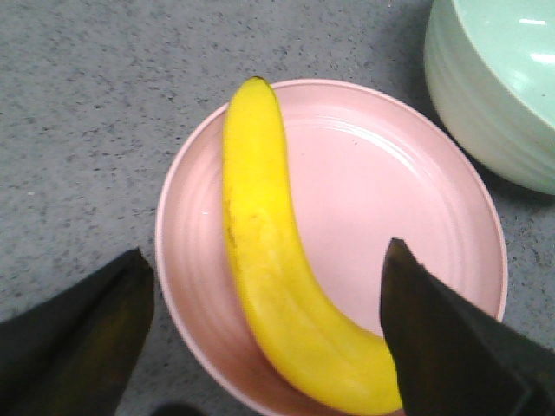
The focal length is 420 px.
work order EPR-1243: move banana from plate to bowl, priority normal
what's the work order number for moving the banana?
EPR-1243

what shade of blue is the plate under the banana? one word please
pink

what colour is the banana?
bright yellow

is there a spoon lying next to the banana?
no, there's no spoon next to the banana.

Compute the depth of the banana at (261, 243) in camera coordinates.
202 millimeters

